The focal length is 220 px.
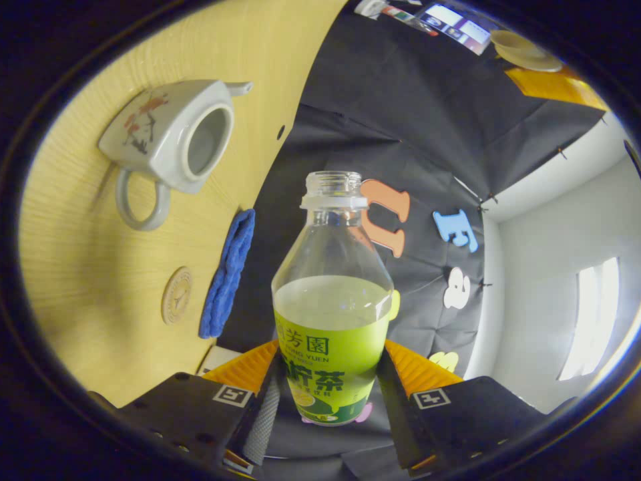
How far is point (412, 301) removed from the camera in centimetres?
86.0

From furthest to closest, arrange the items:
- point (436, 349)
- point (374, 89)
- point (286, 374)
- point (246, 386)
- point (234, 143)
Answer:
point (436, 349) → point (374, 89) → point (234, 143) → point (286, 374) → point (246, 386)

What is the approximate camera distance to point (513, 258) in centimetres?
175.7

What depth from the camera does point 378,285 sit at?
0.314 ft

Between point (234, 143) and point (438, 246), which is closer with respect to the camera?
point (234, 143)

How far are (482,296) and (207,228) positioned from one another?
1543mm

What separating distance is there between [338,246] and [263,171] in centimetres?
67.7

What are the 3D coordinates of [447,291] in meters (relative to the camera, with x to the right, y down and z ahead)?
(0.664, 0.305, 0.962)

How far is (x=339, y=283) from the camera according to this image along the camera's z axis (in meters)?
0.092

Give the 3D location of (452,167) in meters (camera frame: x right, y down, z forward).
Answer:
(0.819, -0.533, 1.092)

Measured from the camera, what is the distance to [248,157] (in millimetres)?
452

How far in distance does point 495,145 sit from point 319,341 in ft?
5.409

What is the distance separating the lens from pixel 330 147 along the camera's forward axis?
879mm

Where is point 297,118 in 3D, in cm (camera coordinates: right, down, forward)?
(-12.0, -65.1, 85.7)

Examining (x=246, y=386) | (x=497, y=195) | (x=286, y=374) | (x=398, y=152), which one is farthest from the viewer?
(x=497, y=195)

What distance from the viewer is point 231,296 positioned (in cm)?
49.3

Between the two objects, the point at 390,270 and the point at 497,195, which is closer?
the point at 390,270

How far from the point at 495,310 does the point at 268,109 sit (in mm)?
2506

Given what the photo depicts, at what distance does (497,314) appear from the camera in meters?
1.540

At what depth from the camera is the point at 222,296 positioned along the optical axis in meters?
0.438

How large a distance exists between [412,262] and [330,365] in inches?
36.45

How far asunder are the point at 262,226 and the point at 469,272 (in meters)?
1.209

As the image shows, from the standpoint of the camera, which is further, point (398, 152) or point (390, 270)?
point (398, 152)
